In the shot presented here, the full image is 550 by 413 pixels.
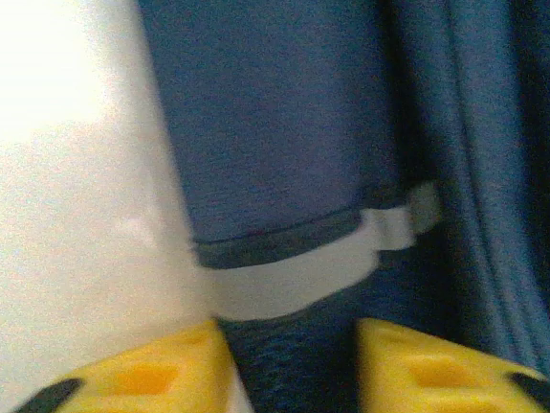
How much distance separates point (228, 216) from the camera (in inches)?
2.95

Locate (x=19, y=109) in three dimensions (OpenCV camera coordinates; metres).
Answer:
(-0.049, -0.019, 0.073)

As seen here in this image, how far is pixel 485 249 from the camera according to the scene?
96 mm

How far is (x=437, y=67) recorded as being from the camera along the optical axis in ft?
0.280

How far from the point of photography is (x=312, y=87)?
0.074 meters

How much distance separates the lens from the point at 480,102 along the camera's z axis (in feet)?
0.290

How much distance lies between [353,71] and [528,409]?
0.069 metres

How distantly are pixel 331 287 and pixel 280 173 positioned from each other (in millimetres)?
27

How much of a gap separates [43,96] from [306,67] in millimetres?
52

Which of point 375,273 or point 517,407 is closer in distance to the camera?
point 517,407

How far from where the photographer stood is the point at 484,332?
0.325ft

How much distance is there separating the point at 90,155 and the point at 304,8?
0.173 ft

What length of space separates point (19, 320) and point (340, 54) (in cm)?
8.5

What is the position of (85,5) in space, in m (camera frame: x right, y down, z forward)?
(-0.039, -0.041, 0.077)

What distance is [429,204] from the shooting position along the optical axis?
99 millimetres

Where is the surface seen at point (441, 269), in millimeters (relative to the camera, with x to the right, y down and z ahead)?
(46, 17, 102)

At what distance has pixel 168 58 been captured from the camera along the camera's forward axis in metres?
0.070

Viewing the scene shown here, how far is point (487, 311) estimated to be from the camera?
98mm

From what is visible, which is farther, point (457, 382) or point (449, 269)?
point (449, 269)
